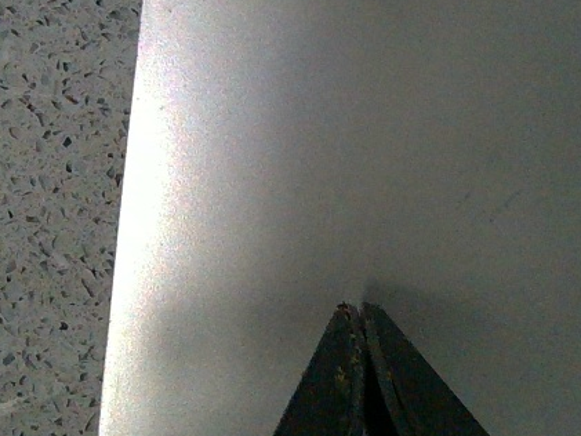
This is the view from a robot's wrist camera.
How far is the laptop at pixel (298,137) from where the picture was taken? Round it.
10 cm
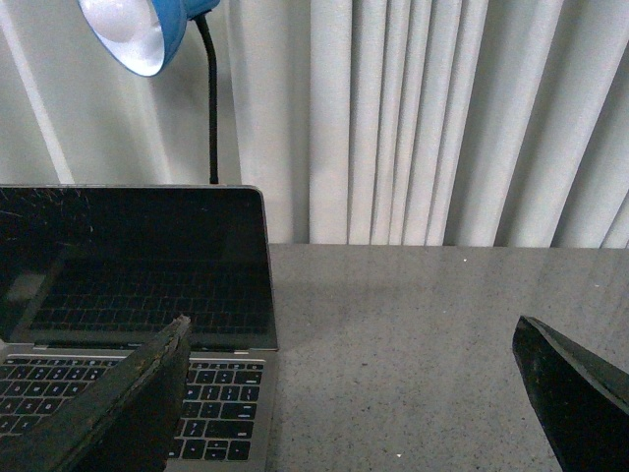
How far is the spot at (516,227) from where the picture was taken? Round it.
62 cm
